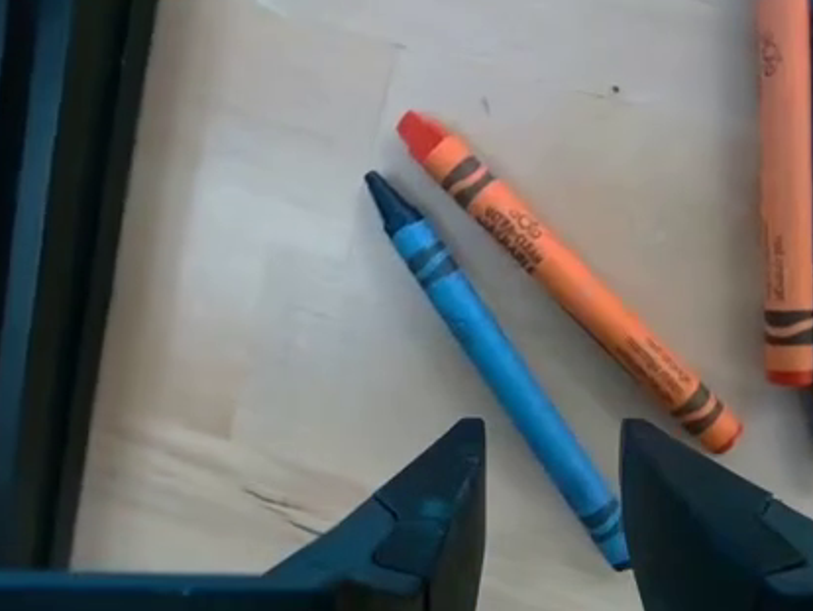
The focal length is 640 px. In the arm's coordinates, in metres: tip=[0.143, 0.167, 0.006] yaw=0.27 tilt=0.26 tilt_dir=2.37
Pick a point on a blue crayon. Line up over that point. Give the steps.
Blue crayon: pixel (497, 368)
Where the gripper would land: (562, 432)
Error right in the image ≈ -0.012 m
Error up in the image ≈ 0.013 m
Image right, in the arm's axes = (cos(yaw), sin(yaw)) = (cos(0.27), sin(0.27)) = (0.964, 0.267)
Image up, in the arm's axes = (-sin(yaw), cos(yaw)) = (-0.267, 0.964)
Move = error right × image right + error up × image up = -0.012 × (0.964, 0.267) + 0.013 × (-0.267, 0.964) = (-0.015, 0.009) m
Target = tip + move = (0.143, 0.167) + (-0.015, 0.009) = (0.128, 0.176) m
Length of the move = √((-0.015)² + 0.009²) = 0.017 m
Lined up before moving (within 0.02 m)? 0.017 < 0.02, so yes
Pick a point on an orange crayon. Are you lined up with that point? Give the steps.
Orange crayon: pixel (568, 283)
Where the gripper would land: (562, 432)
Error right in the image ≈ 0.002 m
Error up in the image ≈ 0.029 m
Image right, in the arm's axes = (cos(yaw), sin(yaw)) = (cos(0.27), sin(0.27)) = (0.964, 0.267)
Image up, in the arm's axes = (-sin(yaw), cos(yaw)) = (-0.267, 0.964)
Move = error right × image right + error up × image up = 0.002 × (0.964, 0.267) + 0.029 × (-0.267, 0.964) = (-0.006, 0.028) m
Target = tip + move = (0.143, 0.167) + (-0.006, 0.028) = (0.137, 0.195) m
Length of the move = √((-0.006)² + 0.028²) = 0.029 m
Lined up (within 0.02 m)? 0.029 ≥ 0.02, so no
